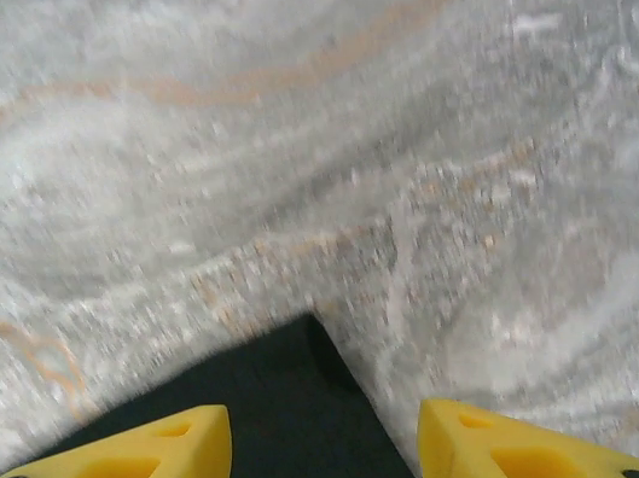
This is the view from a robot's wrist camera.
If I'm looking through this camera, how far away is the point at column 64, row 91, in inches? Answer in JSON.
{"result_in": 5.3}

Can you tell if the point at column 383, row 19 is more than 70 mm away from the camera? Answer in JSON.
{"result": true}

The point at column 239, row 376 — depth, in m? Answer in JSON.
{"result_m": 0.126}

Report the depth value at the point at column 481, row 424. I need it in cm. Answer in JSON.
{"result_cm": 7.8}

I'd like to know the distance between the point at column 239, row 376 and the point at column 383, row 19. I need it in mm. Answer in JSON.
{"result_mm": 101}

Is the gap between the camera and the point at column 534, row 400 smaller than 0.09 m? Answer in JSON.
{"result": false}

